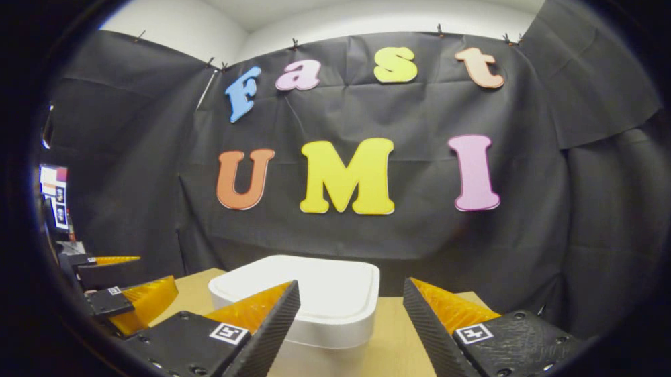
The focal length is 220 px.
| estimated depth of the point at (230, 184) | 0.90 m |
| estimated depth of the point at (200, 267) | 0.87 m |
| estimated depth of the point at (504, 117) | 0.56 m |
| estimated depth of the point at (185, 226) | 0.88 m |
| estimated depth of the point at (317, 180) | 0.79 m |
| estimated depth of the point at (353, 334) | 0.16 m |
